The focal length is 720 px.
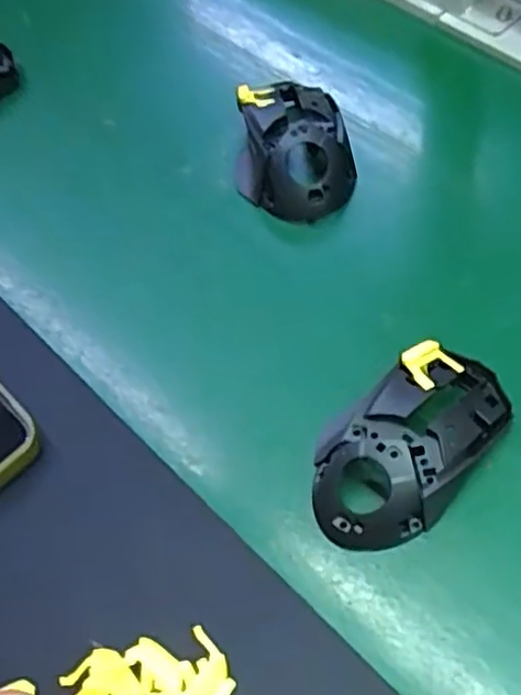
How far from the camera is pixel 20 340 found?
0.436 meters

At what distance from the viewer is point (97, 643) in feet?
1.056

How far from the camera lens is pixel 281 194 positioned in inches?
18.19

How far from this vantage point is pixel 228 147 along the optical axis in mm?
517

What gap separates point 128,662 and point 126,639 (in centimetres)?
1.0

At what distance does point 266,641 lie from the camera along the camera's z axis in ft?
1.004

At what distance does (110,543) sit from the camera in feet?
1.153

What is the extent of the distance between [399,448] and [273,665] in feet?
0.365

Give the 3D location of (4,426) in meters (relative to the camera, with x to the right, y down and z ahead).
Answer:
(-0.131, 0.045, 0.408)

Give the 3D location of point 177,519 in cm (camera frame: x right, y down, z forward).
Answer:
(-3.8, 8.5, 35.1)

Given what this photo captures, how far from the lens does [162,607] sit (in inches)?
12.75

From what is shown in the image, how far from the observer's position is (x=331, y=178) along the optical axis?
0.452 meters

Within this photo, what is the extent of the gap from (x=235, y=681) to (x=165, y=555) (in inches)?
2.72

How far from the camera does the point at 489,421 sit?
0.343 m

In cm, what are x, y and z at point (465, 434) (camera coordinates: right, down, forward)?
(9.9, 4.3, 33.2)

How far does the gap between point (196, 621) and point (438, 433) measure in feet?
0.460
